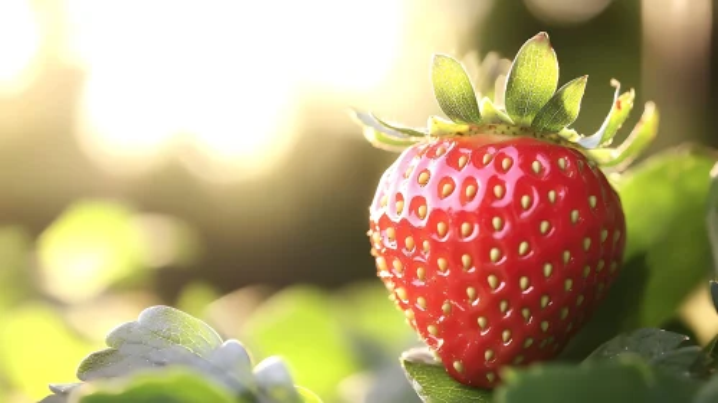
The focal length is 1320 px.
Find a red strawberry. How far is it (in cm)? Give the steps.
Pixel: (501, 219)
Edge pixels: (464, 380), (541, 35)
Size in pixels = sqrt((541 - 464)**2 + (380 - 35)**2) = 353 px
True size ~ 5.0 cm
Depth = focal length * true size / size in pixels = 1320 * 5.0 / 353 = 18.7 cm
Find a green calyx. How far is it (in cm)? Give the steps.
Pixel: (520, 108)
Edge pixels: (353, 111), (658, 117)
Size in pixels = sqrt((658 - 353)**2 + (117 - 111)**2) = 305 px
True size ~ 4.4 cm
Depth = focal length * true size / size in pixels = 1320 * 4.4 / 305 = 19.0 cm
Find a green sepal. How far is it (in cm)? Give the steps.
Pixel: (531, 79)
Edge pixels: (518, 124), (544, 32)
Size in pixels = sqrt((544 - 518)**2 + (124 - 32)**2) = 96 px
True size ~ 1.4 cm
Depth = focal length * true size / size in pixels = 1320 * 1.4 / 96 = 19.2 cm
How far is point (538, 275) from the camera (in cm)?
18.3
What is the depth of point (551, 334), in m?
0.181
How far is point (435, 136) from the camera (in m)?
0.199
